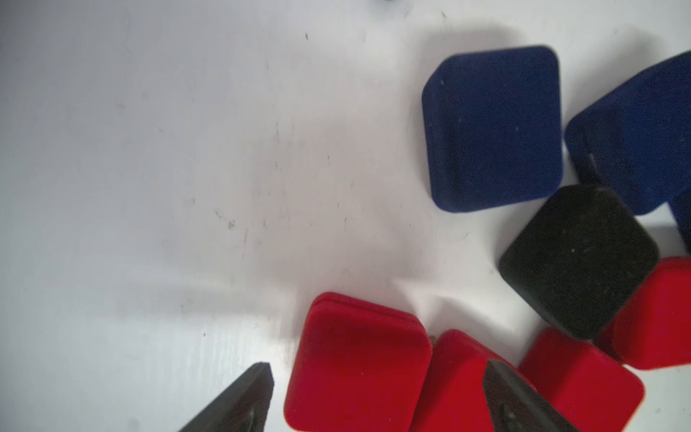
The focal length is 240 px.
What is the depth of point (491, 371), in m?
0.088
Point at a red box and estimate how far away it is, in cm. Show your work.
Pixel: (365, 345)
Opposite edges: (296, 356), (420, 390)
Span in the image = √((420 - 296)² + (390 - 356)²) = 129 px
Real span ≈ 5.9 cm
Depth = focal length × real span / span in the image = 240 × 5.9 / 129 = 11.0 cm
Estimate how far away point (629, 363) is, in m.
0.136
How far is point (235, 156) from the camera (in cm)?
11.2
